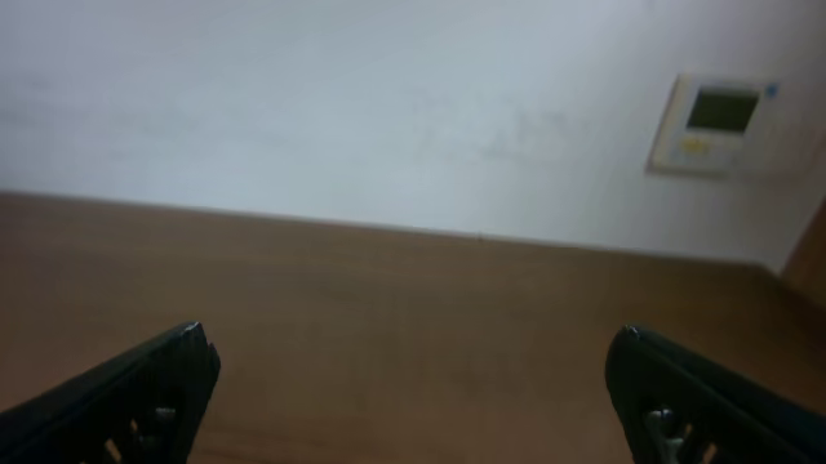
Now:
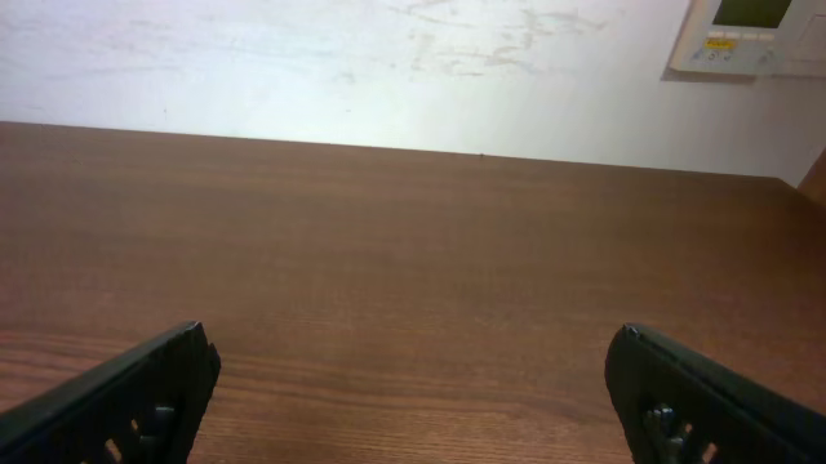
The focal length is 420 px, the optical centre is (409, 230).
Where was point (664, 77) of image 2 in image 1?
[647, 171]
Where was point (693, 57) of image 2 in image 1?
[673, 155]
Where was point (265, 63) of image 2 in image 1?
[280, 146]
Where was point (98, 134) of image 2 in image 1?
[118, 204]
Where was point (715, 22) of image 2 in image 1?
[688, 125]
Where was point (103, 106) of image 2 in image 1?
[126, 178]
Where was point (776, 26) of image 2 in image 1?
[742, 132]
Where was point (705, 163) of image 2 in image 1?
[690, 248]
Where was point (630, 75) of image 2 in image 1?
[616, 167]
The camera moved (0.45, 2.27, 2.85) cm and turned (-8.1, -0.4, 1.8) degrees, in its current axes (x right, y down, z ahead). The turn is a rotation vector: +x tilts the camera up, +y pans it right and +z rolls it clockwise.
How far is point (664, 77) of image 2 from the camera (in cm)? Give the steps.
In image 1: (647, 171)
Lens distortion: small
Without the rotation = (647, 171) rotated by (8.1, 0.4, -1.8) degrees = (656, 101)
Shift in y = 101 - 77 = 24 px
Pixels from centre = 101 - 230 = -129 px
Depth = (focal length * move down - pixels from centre * move ahead) / shift = (420 * 2.27 - (-129) * 2.85) / 24 = (953.4 - (-367.65)) / 24 = 1321.05 / 24 = 55.0 cm
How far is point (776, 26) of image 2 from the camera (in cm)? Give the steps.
In image 1: (742, 132)
Lens distortion: small
Without the rotation = (742, 132) rotated by (8.1, 0.4, -1.8) degrees = (758, 55)
Shift in y = 55 - 26 = 29 px
Pixels from centre = 55 - 230 = -175 px
Depth = (focal length * move down - pixels from centre * move ahead) / shift = (420 * 2.27 - (-175) * 2.85) / 29 = (953.4 - (-498.75)) / 29 = 1452.15 / 29 = 50.1 cm
